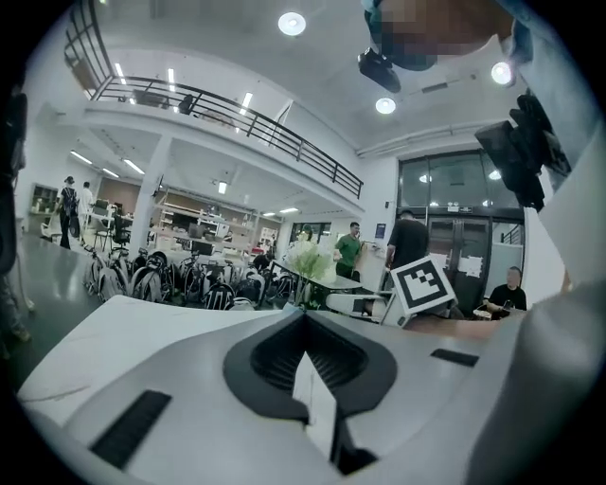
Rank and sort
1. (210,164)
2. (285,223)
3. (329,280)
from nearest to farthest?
(329,280), (210,164), (285,223)

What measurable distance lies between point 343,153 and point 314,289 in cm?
420.8

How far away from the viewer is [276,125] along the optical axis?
2698mm

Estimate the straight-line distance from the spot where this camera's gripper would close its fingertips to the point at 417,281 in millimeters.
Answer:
136

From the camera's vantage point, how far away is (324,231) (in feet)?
19.434

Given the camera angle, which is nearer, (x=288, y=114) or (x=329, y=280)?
(x=329, y=280)

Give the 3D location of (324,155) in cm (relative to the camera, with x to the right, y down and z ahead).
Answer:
(59.1, -236.9, 354.0)

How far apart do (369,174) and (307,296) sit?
4421 millimetres

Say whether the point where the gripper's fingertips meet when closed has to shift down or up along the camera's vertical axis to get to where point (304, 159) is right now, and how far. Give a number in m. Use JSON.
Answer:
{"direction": "up", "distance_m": 2.155}

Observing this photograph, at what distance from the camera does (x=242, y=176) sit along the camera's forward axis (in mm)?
3320

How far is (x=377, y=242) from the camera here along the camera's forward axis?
3.871 meters

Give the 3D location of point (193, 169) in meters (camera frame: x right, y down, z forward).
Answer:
(-2.939, -1.976, 3.052)

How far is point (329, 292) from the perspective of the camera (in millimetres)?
1150

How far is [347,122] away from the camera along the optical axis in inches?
148.45

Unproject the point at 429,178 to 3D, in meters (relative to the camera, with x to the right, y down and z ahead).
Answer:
(3.634, -1.831, 3.098)

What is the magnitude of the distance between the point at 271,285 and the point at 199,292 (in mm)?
1183

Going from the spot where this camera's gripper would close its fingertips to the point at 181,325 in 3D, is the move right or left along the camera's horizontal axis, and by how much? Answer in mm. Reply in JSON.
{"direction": "left", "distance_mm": 338}

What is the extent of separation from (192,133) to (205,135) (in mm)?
250

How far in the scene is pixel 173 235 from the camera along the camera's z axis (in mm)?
2024

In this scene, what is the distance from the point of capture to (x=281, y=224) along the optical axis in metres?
6.586

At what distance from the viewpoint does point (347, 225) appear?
15.904ft

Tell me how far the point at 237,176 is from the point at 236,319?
383.6cm

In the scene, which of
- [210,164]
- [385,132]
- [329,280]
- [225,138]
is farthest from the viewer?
[385,132]

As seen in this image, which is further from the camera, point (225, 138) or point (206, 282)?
point (225, 138)

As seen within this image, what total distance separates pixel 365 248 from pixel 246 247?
3323 mm

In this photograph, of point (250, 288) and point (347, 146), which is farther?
point (347, 146)

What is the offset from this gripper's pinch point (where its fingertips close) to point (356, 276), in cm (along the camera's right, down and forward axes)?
(162.3, 97.8, 401.1)
